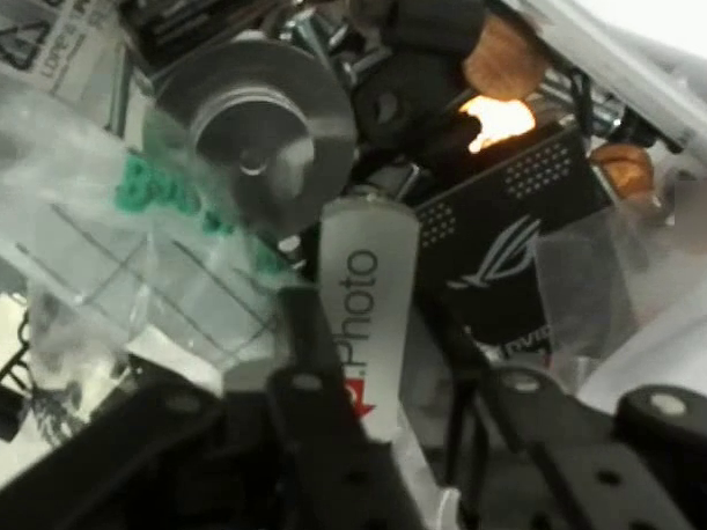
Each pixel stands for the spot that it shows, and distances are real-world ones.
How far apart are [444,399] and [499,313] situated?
55 mm

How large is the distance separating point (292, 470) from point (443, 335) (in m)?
0.060

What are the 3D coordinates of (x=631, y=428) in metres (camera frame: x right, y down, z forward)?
(0.038, 0.023, 0.127)

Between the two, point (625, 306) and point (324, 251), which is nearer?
point (324, 251)

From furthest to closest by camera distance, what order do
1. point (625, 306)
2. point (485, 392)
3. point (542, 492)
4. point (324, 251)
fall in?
1. point (625, 306)
2. point (324, 251)
3. point (485, 392)
4. point (542, 492)

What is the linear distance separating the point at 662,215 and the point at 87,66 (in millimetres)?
123

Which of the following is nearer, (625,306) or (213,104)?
(213,104)

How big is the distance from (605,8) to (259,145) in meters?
0.193

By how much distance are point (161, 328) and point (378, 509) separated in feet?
0.308

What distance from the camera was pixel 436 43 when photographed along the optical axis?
179 mm

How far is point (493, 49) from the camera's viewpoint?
7.19 inches

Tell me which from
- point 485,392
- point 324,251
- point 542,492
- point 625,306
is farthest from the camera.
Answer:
point 625,306

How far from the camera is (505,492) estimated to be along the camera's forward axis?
0.389ft

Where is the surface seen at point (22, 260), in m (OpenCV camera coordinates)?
(-0.068, -0.001, 0.166)

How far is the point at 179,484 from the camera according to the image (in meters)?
0.110

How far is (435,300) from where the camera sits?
0.539 ft

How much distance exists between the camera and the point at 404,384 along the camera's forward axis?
172 mm

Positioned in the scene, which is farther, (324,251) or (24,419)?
(24,419)

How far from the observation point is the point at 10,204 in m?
0.166

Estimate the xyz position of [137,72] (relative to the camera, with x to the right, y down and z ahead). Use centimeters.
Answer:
(-4.4, -3.9, 16.9)

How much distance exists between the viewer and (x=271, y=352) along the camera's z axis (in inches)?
7.05

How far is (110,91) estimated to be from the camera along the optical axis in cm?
16.9

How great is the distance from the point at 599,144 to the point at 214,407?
0.389ft
